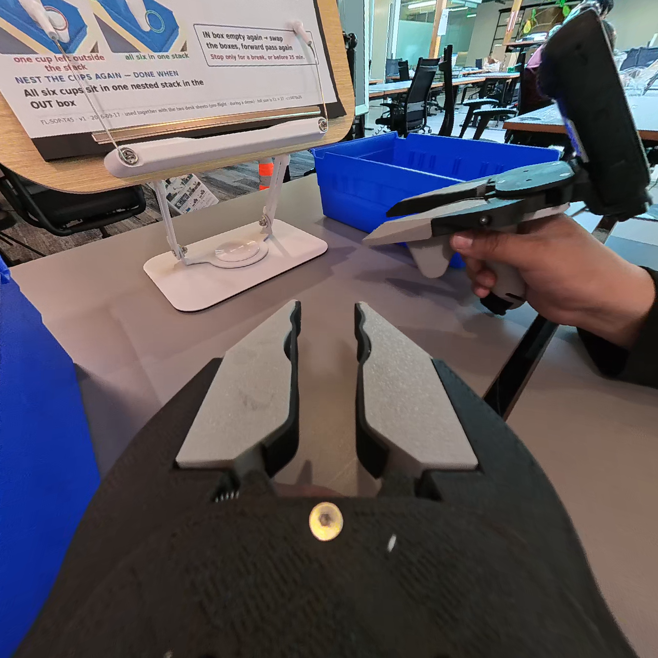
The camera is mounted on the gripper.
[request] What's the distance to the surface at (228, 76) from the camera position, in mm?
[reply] about 249 millimeters
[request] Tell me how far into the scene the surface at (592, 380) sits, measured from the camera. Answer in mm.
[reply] about 227 millimeters
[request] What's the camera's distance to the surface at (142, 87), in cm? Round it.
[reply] about 22 centimeters
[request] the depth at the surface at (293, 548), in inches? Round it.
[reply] about 2 inches
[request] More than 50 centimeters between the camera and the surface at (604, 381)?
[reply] no
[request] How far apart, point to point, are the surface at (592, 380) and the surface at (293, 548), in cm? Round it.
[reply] about 29 centimeters
